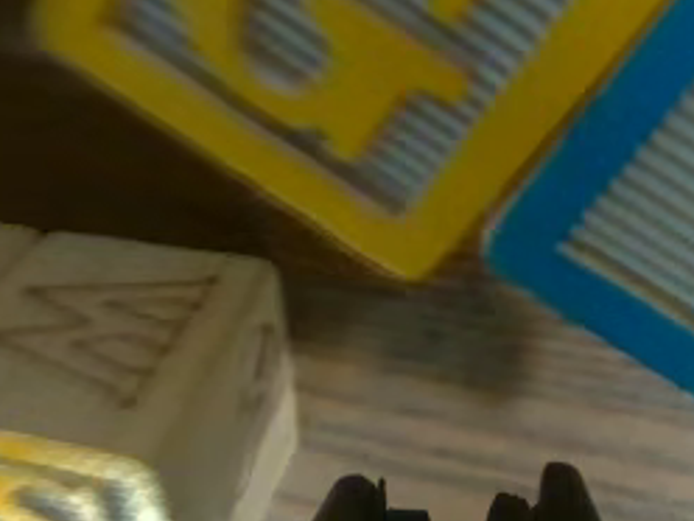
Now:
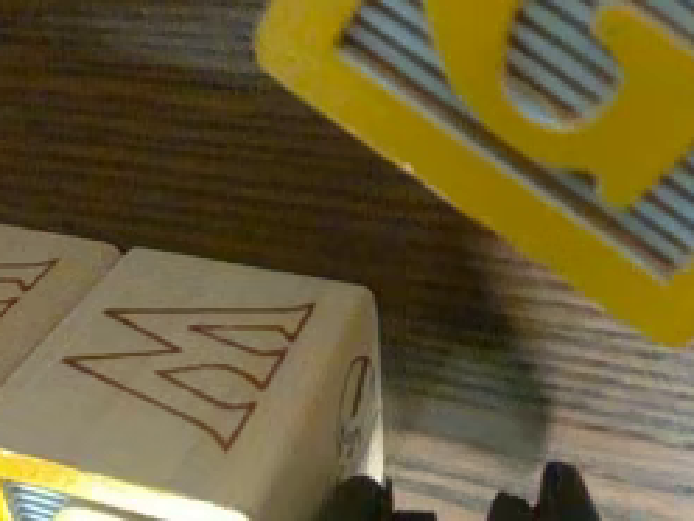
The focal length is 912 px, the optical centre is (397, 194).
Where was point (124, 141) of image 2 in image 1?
[10, 122]
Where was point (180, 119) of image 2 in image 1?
[57, 100]
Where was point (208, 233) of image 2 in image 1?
[93, 207]
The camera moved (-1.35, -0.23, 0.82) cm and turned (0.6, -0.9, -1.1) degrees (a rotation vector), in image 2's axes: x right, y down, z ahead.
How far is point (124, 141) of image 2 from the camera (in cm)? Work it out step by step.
In image 1: (10, 122)
Lens distortion: small
With the camera's turn undone = (10, 122) rotated by (-0.6, 0.9, 1.1) degrees = (28, 125)
Parallax in x = 28 - 124 = -96 px
Pixels from centre = 28 - 397 = -369 px
Depth = (focal length * move right - pixels from centre * move ahead) / parallax = (912 * (-1.35) - (-369) * 0.82) / (-96) = (-1231.2 - (-302.58)) / (-96) = -928.62 / (-96) = 9.7 cm
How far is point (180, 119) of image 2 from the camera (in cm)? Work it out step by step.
In image 1: (57, 100)
Lens distortion: small
With the camera's turn undone = (57, 100) rotated by (-0.6, 0.9, 1.1) degrees = (75, 104)
Parallax in x = 75 - 180 = -105 px
Pixels from centre = 75 - 397 = -322 px
Depth = (focal length * move right - pixels from centre * move ahead) / parallax = (912 * (-1.35) - (-322) * 0.82) / (-105) = (-1231.2 - (-264.04)) / (-105) = -967.16 / (-105) = 9.2 cm
